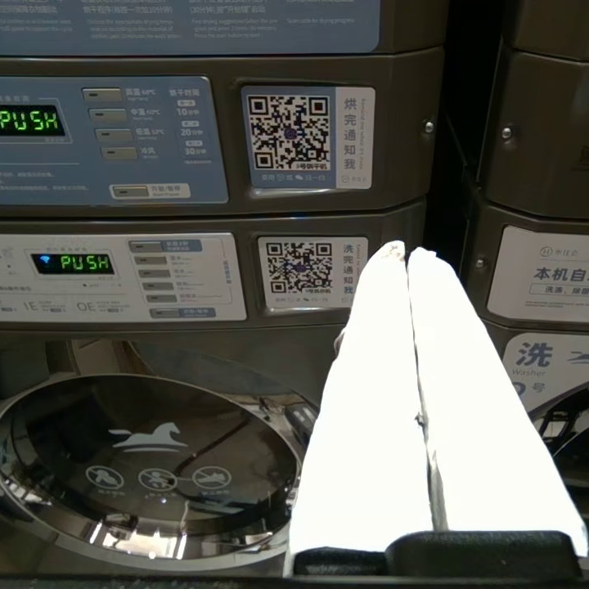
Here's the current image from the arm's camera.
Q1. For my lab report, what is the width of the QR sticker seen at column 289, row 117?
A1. Probably around 6.1 centimeters.

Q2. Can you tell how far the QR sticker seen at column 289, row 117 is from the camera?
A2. Around 40.9 centimeters.

